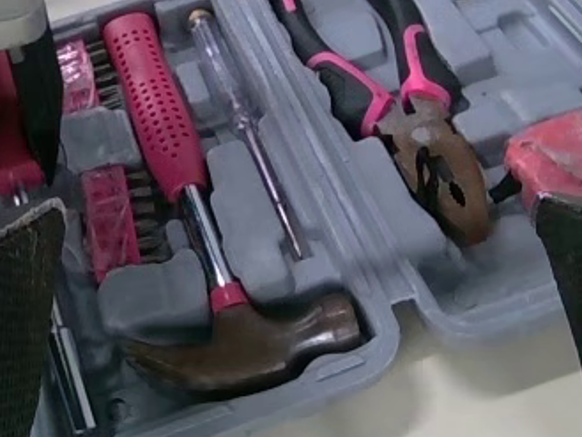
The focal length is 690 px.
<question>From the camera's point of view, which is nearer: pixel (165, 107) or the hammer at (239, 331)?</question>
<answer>The hammer at (239, 331).</answer>
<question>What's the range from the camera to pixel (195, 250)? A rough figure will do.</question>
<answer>24 centimetres.</answer>
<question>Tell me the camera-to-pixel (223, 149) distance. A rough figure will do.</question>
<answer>26 centimetres.</answer>
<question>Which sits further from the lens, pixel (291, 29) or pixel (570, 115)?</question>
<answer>Pixel (291, 29).</answer>
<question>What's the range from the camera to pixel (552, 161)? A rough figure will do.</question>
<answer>24 centimetres.</answer>
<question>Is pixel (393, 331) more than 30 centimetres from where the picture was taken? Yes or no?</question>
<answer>No.</answer>
